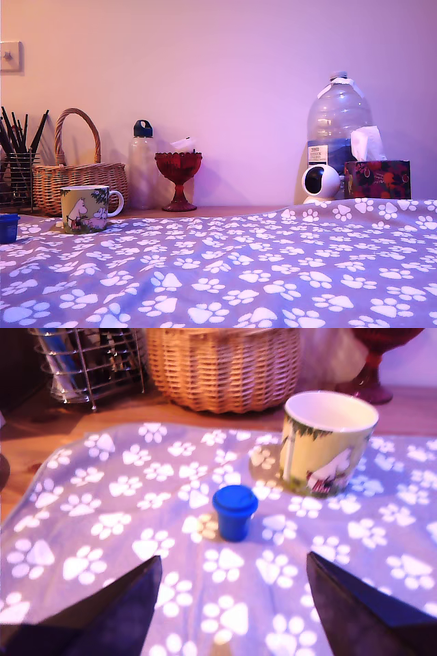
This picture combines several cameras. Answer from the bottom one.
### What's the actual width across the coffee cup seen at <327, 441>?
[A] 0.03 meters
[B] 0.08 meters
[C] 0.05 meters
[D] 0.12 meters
[B] 0.08 meters

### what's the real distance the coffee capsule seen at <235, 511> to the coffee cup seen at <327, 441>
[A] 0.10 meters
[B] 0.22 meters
[A] 0.10 meters

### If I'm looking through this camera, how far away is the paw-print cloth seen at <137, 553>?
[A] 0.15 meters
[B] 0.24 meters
[B] 0.24 meters

